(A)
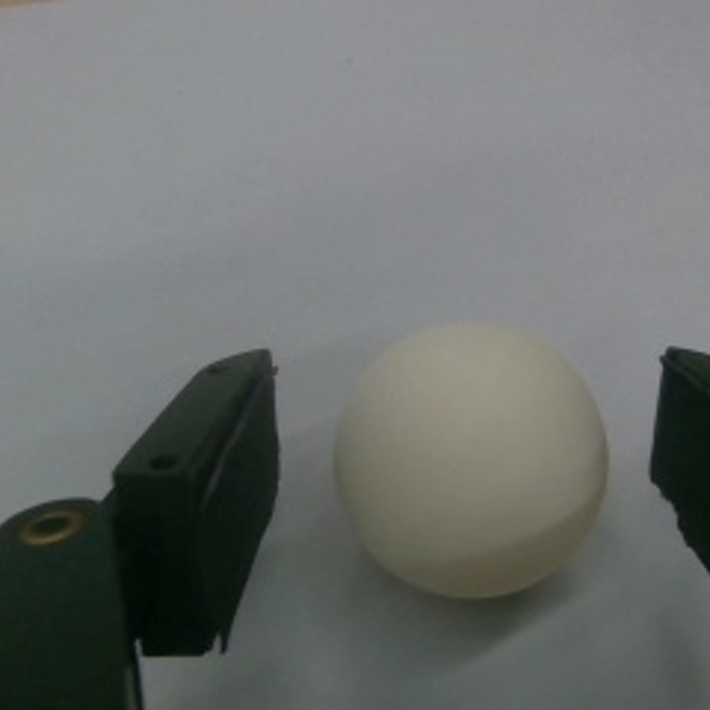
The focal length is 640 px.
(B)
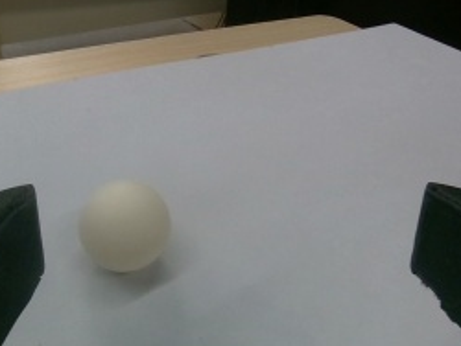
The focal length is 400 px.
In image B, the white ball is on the left.
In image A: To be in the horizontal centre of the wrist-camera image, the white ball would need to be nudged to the left.
